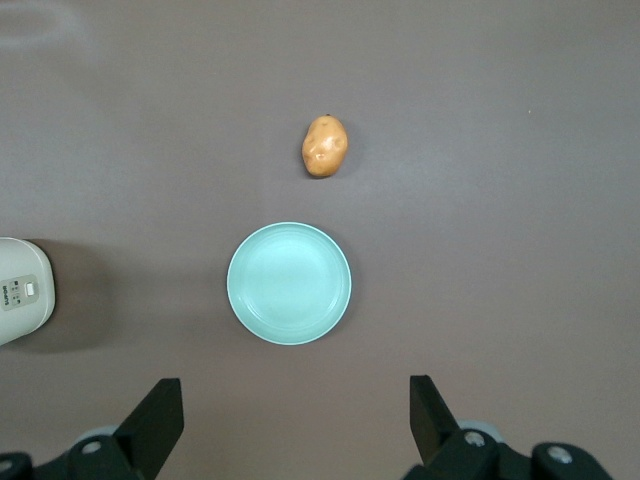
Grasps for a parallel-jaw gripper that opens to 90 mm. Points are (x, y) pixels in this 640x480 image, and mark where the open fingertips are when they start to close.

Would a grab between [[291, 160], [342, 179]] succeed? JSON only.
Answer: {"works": false, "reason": "slips"}

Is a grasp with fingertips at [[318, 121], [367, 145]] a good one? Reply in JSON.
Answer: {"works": false, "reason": "finger_hits_object"}

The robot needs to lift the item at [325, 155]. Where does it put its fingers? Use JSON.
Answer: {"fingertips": [[299, 137], [350, 158]]}

